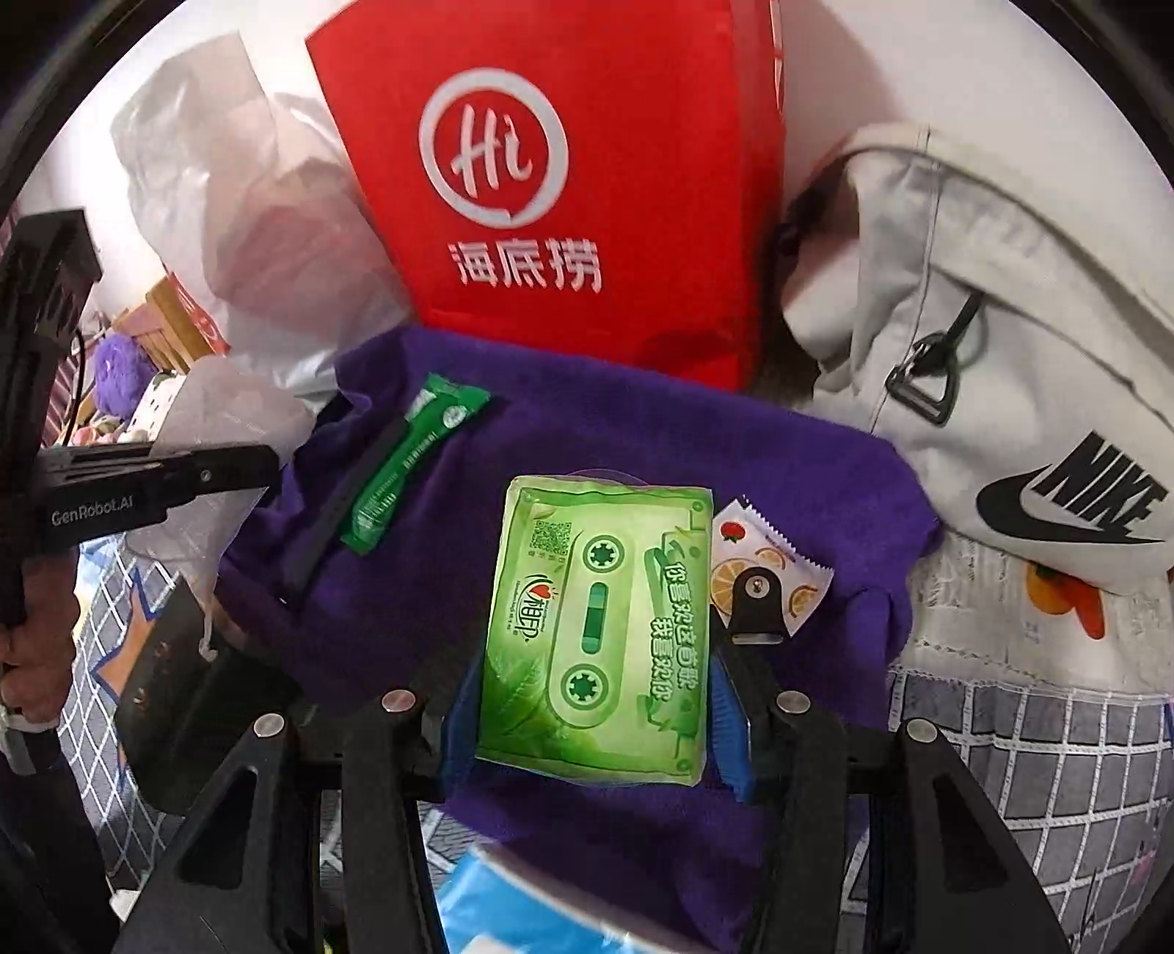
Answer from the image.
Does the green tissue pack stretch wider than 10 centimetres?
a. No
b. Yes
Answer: a. No
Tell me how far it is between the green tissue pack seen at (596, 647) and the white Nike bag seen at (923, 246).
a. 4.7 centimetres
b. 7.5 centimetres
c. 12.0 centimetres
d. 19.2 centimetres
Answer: d. 19.2 centimetres
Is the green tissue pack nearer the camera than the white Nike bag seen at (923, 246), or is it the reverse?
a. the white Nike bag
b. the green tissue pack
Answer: b. the green tissue pack
